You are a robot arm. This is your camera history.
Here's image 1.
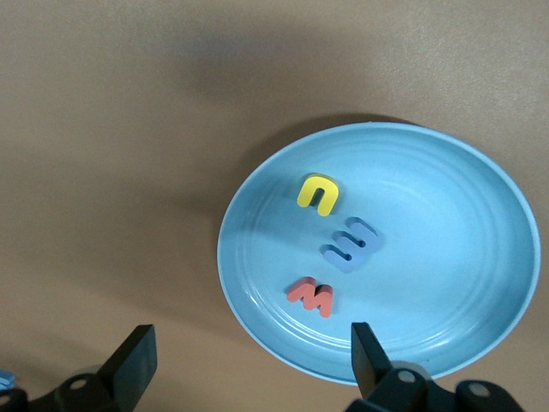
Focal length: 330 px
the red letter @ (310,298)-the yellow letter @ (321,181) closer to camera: yellow letter
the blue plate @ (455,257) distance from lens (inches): 8.6
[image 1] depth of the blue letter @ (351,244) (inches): 8.7
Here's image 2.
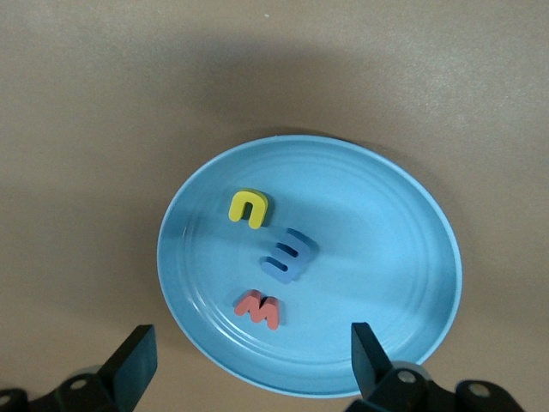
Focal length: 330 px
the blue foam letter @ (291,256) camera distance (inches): 8.8
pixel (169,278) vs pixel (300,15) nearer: pixel (300,15)
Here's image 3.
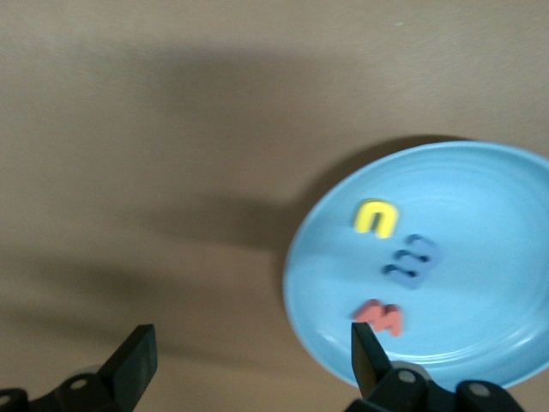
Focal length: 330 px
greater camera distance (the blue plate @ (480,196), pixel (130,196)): pixel (130,196)
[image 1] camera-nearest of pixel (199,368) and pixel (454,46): pixel (454,46)
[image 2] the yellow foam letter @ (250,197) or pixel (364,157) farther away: yellow foam letter @ (250,197)
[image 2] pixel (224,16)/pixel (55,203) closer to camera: pixel (224,16)
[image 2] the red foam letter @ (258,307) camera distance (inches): 9.7
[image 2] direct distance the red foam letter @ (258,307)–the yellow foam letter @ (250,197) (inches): 3.4
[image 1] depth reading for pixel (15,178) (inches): 10.5
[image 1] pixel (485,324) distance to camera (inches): 8.6
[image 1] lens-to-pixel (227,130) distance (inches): 8.5
